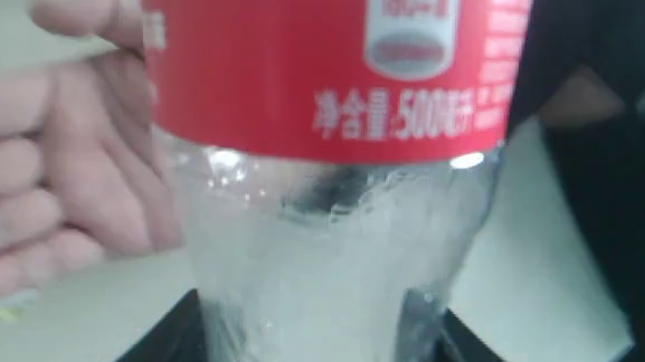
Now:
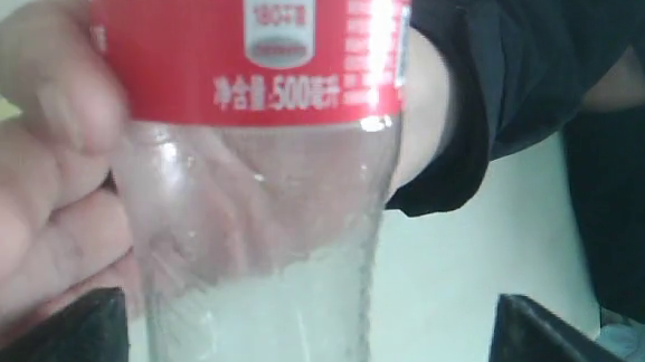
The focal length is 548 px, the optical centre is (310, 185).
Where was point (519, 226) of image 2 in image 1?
[511, 235]
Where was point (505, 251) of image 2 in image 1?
[500, 260]
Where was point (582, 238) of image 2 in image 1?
[591, 244]
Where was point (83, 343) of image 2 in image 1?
on the gripper
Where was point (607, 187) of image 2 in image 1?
[599, 189]
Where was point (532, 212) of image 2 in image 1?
[524, 221]
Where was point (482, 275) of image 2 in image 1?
[477, 283]
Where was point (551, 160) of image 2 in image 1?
[537, 170]
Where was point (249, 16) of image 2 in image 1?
moved
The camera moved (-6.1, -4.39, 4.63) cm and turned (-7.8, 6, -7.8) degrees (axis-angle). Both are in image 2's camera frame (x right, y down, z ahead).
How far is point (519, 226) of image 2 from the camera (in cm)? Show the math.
Match in image 1: (511, 235)
Lens distortion: small
Without the rotation = (511, 235) rotated by (7.8, -6, 7.8) degrees = (444, 182)
Shift in x = 444 - 519 = -75 px
Pixels from centre = 444 - 310 = 134 px
Depth = (focal length · move right - pixels from centre · move ahead) / shift = (548 · (-6.1) - 134 · 4.63) / (-75) = (-3342.8 - 620.42) / (-75) = -3963.22 / (-75) = 52.8 cm
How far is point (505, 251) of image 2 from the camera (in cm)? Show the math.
Match in image 1: (500, 260)
Lens distortion: small
Without the rotation = (500, 260) rotated by (7.8, -6, 7.8) degrees = (430, 204)
Shift in x = 430 - 505 = -75 px
Pixels from centre = 430 - 310 = 120 px
Depth = (focal length · move right - pixels from centre · move ahead) / shift = (548 · (-6.1) - 120 · 4.63) / (-75) = (-3342.8 - 555.6) / (-75) = -3898.4 / (-75) = 52.0 cm
